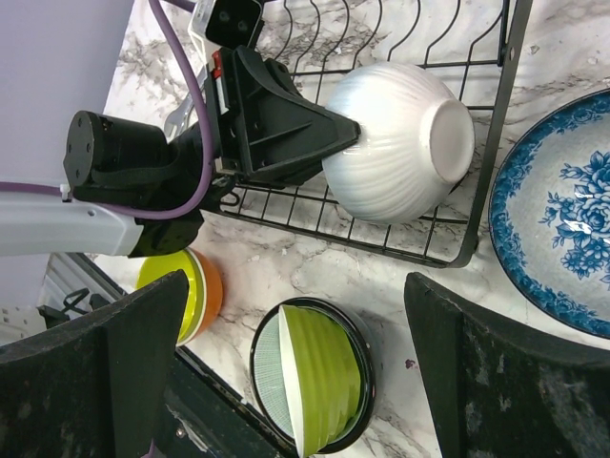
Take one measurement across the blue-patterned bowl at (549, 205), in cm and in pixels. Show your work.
True size: about 10.4 cm
Edge pixels: (549, 115), (549, 313)
Size in the image = 313 - 115 = 198 px
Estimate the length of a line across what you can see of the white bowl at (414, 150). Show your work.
True size: about 10.5 cm
Edge pixels: (393, 223), (404, 64)
Size in the image = sqrt((404 - 393)^2 + (223 - 64)^2) = 159 px
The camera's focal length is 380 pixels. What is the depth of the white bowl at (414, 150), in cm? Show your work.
Depth = focal length * true size / size in the image = 380 * 10.5 / 159 = 25.1 cm
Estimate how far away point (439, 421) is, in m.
0.109
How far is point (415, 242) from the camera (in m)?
0.333
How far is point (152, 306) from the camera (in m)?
0.117
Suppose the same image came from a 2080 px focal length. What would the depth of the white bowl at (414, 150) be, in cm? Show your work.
Depth = focal length * true size / size in the image = 2080 * 10.5 / 159 = 137.4 cm
